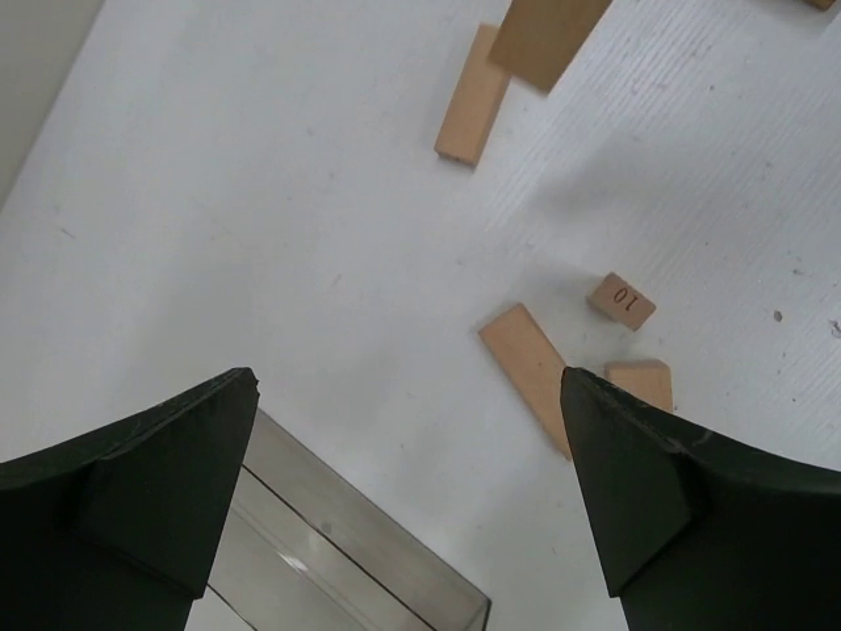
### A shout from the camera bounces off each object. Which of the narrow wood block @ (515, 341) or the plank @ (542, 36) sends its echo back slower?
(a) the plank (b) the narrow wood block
(b)

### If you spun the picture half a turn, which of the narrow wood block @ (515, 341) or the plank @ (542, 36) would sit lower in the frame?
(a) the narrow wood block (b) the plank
(b)

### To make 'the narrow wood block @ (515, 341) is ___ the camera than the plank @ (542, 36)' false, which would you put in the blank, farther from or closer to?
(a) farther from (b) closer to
(b)

